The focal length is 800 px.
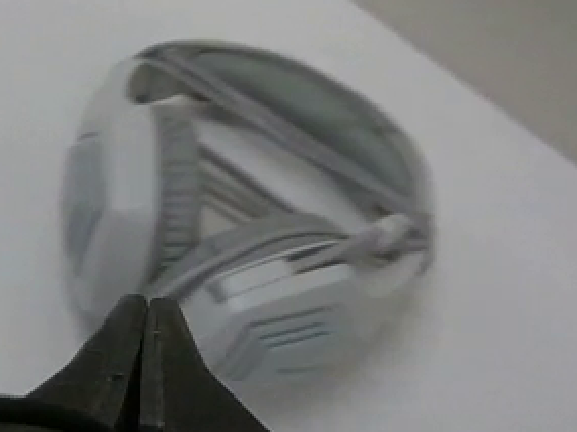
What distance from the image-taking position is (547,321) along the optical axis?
0.490m

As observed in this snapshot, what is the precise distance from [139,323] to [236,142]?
1.054ft

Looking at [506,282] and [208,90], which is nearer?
[208,90]

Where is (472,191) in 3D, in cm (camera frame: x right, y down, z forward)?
(11.5, -1.6, 53.1)

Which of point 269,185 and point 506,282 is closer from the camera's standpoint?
point 269,185

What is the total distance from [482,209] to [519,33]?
0.122m

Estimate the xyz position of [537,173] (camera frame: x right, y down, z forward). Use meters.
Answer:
(0.165, -0.029, 0.562)

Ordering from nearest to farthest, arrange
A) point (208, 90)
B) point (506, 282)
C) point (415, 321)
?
point (208, 90), point (415, 321), point (506, 282)

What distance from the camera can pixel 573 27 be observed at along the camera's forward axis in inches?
20.65

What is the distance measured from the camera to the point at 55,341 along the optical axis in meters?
0.378

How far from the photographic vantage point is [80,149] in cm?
36.1

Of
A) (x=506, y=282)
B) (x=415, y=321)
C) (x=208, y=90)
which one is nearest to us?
(x=208, y=90)

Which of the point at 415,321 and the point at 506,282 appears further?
the point at 506,282

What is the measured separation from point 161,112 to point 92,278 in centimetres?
8.1

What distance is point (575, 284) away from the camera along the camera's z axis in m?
0.514

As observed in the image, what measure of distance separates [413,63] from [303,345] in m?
0.303

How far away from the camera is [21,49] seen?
472mm

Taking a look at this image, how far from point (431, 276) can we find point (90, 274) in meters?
0.220

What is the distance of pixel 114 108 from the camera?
0.363 meters

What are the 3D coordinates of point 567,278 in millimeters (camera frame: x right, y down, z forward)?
(169, 39, 516)

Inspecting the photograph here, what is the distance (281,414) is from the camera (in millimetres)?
398

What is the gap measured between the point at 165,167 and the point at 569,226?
1.019 ft

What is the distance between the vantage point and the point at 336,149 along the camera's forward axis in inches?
18.12
